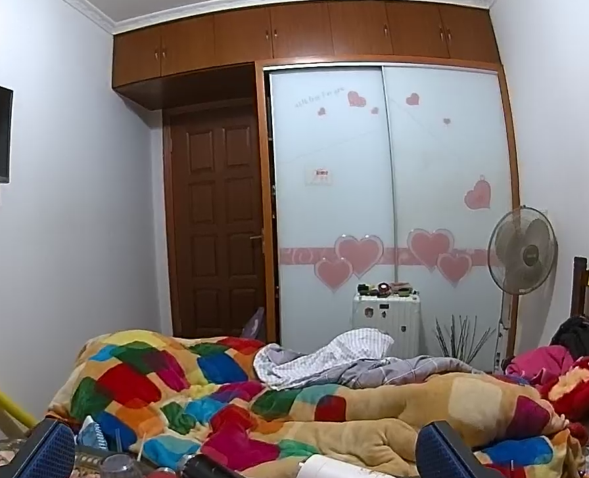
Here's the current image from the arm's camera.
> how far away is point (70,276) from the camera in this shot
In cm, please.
roughly 197.6 cm
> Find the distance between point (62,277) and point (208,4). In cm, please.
roughly 198.6 cm
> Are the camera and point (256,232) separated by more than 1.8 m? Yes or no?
yes
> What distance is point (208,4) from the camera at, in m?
roughly 2.396 m
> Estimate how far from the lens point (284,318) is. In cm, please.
roughly 242.4 cm
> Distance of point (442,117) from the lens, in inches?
roughly 90.7 in
